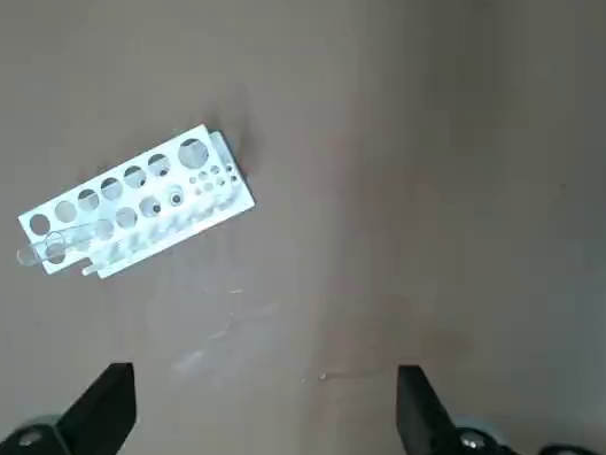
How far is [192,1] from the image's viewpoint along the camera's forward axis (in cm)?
51.6

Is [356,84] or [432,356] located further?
[432,356]

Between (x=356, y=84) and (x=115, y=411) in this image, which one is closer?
(x=115, y=411)

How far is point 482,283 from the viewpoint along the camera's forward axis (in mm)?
563

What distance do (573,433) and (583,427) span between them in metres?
0.015

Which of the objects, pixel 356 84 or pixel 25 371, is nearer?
pixel 356 84

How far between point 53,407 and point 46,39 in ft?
1.556

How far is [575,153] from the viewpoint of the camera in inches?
21.24

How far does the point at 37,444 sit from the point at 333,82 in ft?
1.627

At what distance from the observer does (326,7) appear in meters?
0.517

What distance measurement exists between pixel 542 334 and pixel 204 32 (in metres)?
0.561

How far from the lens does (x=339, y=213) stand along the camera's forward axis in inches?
21.69

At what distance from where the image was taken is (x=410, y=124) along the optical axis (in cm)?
53.5

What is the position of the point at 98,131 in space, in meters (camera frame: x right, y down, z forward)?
(-0.251, -0.118, 0.537)

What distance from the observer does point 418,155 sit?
54.1 centimetres

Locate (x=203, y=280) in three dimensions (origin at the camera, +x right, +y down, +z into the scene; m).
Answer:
(-0.126, 0.068, 0.564)

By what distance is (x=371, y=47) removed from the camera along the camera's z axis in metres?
0.523

